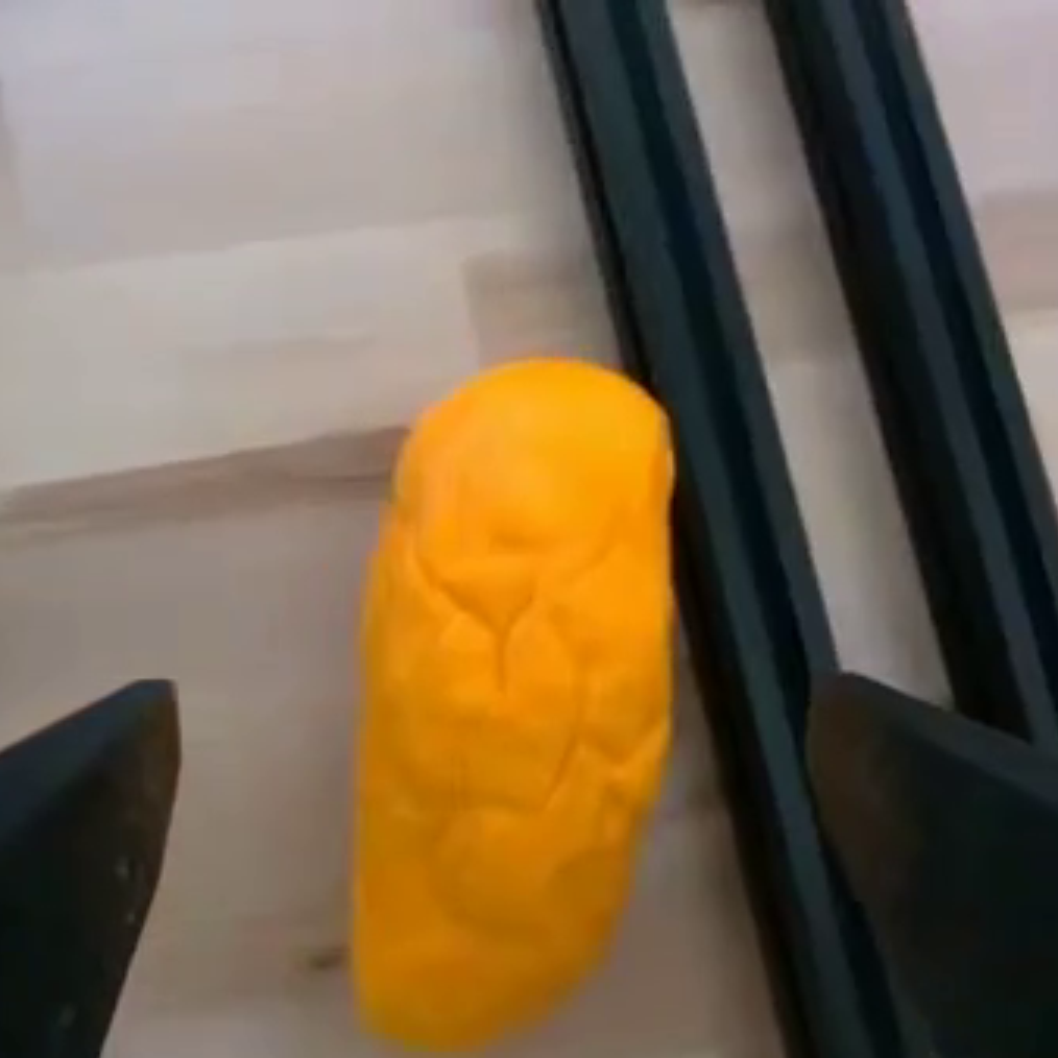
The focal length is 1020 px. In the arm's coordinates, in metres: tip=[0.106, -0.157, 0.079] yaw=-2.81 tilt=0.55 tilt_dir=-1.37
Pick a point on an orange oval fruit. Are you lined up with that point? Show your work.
Orange oval fruit: at (511, 696)
Spot straight below the gripper: (463, 737)
Offset right in the picture ~ 0.007 m
Offset up in the picture ~ 0.006 m
Picture right, in the arm's axes = (cos(yaw), sin(yaw)) = (cos(-2.81), sin(-2.81)) = (-0.946, -0.326)
Picture up, in the arm's axes = (-sin(yaw), cos(yaw)) = (0.326, -0.946)
Move = offset right * picture right + offset up * picture up = 0.007 * (-0.946, -0.326) + 0.006 * (0.326, -0.946) = (-0.005, -0.008) m
New position = tip + move = (0.106, -0.157) + (-0.005, -0.008) = (0.101, -0.165) m
Length of the move = sqrt((-0.005)**2 + (-0.008)**2) = 0.009 m
Lined up (within 0.02 m)? 0.009 < 0.02, so yes
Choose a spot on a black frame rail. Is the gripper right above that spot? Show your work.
Black frame rail: at (699, 536)
Spot straight below the gripper: (463, 737)
Offset right in the picture ~ 0.050 m
Offset up in the picture ~ 0.039 m
Picture right, in the arm's axes = (cos(yaw), sin(yaw)) = (cos(-2.81), sin(-2.81)) = (-0.946, -0.326)
Picture up, in the arm's axes = (-sin(yaw), cos(yaw)) = (0.326, -0.946)
Move = offset right * picture right + offset up * picture up = 0.050 * (-0.946, -0.326) + 0.039 * (0.326, -0.946) = (-0.035, -0.053) m
New position = tip + move = (0.106, -0.157) + (-0.035, -0.053) = (0.071, -0.210) m
Length of the move = sqrt((-0.035)**2 + (-0.053)**2) = 0.064 m
Lined up (within 0.02 m)? 0.064 >= 0.02, so no
